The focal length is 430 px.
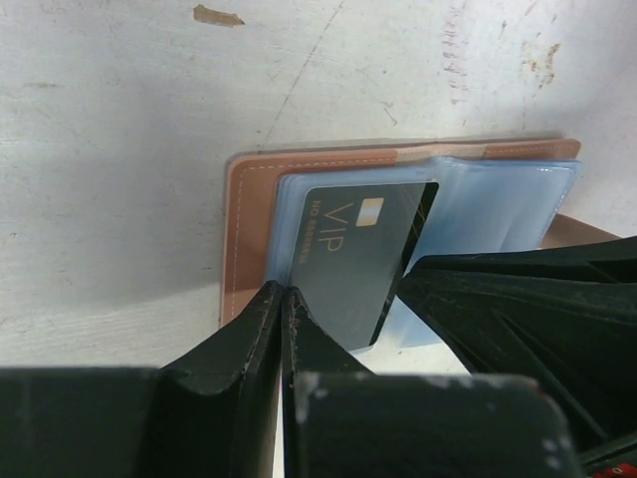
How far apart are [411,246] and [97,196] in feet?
0.372

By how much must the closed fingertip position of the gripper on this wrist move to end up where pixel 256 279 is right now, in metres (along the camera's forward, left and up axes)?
(0.006, 0.010, 0.004)

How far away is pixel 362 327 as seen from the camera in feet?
0.616

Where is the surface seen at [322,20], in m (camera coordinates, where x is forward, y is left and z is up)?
(0.116, -0.001, 0.059)

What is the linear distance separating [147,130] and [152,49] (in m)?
0.020

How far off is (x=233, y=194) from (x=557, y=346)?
114 millimetres

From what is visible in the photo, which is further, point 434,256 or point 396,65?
point 434,256

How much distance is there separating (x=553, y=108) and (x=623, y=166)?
8.6 centimetres

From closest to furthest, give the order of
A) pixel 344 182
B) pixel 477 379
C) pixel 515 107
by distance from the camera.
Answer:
pixel 477 379 → pixel 344 182 → pixel 515 107

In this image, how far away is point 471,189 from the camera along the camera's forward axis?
0.560 ft

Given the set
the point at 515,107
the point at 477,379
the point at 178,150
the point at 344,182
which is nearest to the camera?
the point at 477,379

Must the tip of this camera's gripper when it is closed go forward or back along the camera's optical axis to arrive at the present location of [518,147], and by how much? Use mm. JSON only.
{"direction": "forward", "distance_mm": 33}

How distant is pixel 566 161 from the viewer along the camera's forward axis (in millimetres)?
191

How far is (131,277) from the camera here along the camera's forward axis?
134mm

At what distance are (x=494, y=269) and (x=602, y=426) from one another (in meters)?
0.058

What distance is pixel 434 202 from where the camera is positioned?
6.48 inches

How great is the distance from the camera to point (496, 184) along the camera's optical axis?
17.5cm

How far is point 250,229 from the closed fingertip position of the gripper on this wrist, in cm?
2.5

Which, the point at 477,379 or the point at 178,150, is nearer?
the point at 477,379

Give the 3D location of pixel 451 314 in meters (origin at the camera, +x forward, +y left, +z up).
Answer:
(0.160, -0.049, -0.028)

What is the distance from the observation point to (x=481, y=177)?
0.556ft

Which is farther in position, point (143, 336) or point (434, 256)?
point (434, 256)

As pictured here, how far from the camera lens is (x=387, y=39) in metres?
0.128

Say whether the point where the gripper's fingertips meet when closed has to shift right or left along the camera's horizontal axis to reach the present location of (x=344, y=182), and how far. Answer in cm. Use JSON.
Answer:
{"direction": "right", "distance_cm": 2.1}

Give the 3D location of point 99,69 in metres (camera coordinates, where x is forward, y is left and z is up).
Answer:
(0.098, 0.051, 0.039)

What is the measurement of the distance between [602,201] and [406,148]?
0.159 m

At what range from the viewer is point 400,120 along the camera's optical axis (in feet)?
0.486
